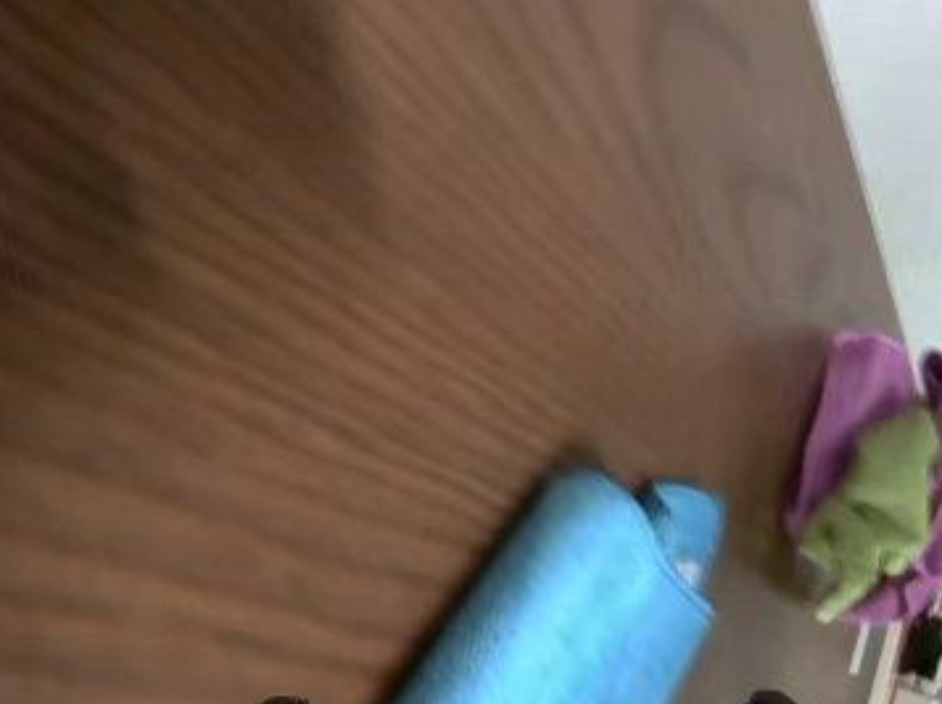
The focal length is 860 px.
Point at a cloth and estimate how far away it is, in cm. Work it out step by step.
Pixel: (869, 523)
Endpoints: (835, 491), (925, 546)
Size in pixels = √((925 − 835)² + (546 − 491)²) = 105 px
Actual size ≈ 6.1 cm
Distance = focal length × actual size / size in pixels = 860 × 6.1 / 105 = 50.0 cm
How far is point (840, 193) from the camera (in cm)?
49.1
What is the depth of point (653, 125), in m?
0.282
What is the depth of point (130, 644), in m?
0.155
